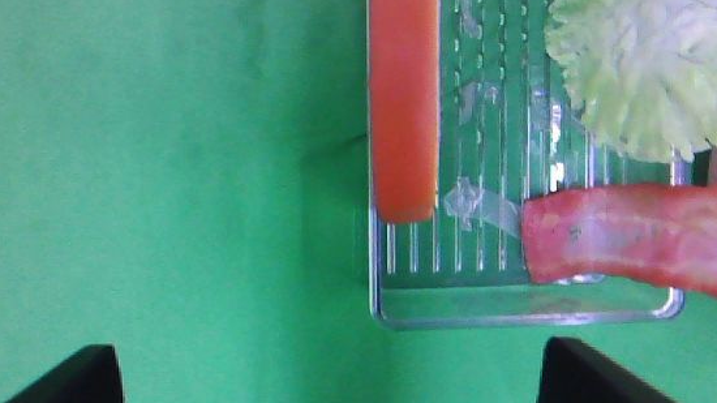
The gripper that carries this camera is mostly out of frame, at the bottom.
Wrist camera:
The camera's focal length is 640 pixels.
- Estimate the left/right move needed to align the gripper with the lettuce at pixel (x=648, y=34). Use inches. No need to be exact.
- Right 5 in
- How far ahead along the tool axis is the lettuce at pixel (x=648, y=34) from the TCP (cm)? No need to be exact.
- Roughly 17 cm
